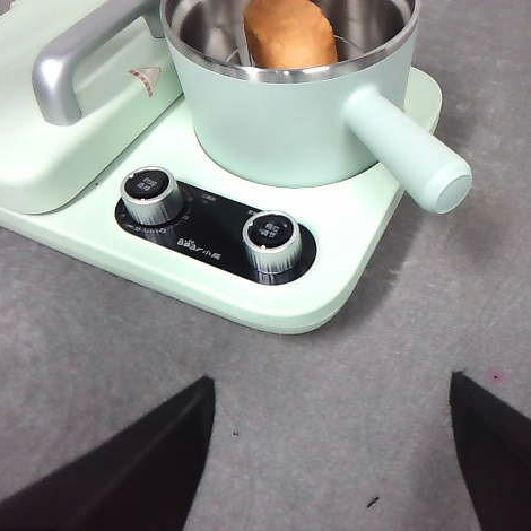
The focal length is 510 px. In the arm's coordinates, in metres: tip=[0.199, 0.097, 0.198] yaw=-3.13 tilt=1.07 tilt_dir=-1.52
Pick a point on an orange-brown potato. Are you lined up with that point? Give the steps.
Orange-brown potato: pixel (287, 34)
Where the gripper would land if lowered vertically: below the image
Gap right in the image ≈ -0.028 m
Gap up in the image ≈ 0.241 m
Image right, in the arm's axes = (cos(yaw), sin(yaw)) = (cos(-3.13), sin(-3.13)) = (-1.000, -0.012)
Image up, in the arm's axes = (-sin(yaw), cos(yaw)) = (0.012, -1.000)
Move = gap right × image right + gap up × image up = -0.028 × (-1.000, -0.012) + 0.241 × (0.012, -1.000) = (0.031, -0.241) m
New position = tip + move = (0.199, 0.097) + (0.031, -0.241) = (0.230, -0.144) m
Length of the move = √(0.031² + (-0.241)²) = 0.243 m
Lined up (within 0.02 m)? 0.243 ≥ 0.02, so no
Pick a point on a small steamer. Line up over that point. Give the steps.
Small steamer: pixel (298, 123)
Where the gripper would land if lowered vertically: below the image
Gap right in the image ≈ -0.023 m
Gap up in the image ≈ 0.199 m
Image right, in the arm's axes = (cos(yaw), sin(yaw)) = (cos(-3.13), sin(-3.13)) = (-1.000, -0.012)
Image up, in the arm's axes = (-sin(yaw), cos(yaw)) = (0.012, -1.000)
Move = gap right × image right + gap up × image up = -0.023 × (-1.000, -0.012) + 0.199 × (0.012, -1.000) = (0.025, -0.199) m
New position = tip + move = (0.199, 0.097) + (0.025, -0.199) = (0.224, -0.102) m
Length of the move = √(0.025² + (-0.199)²) = 0.201 m
Lined up to begin with (within 0.02 m)? 0.201 ≥ 0.02, so no
